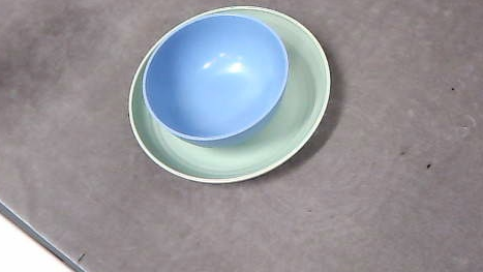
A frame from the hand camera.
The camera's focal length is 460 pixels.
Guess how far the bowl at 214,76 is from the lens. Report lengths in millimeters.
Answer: 472mm
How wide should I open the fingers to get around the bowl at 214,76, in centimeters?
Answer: 13.3cm
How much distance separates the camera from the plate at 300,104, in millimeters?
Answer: 449mm
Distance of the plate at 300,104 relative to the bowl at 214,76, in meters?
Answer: 0.093m
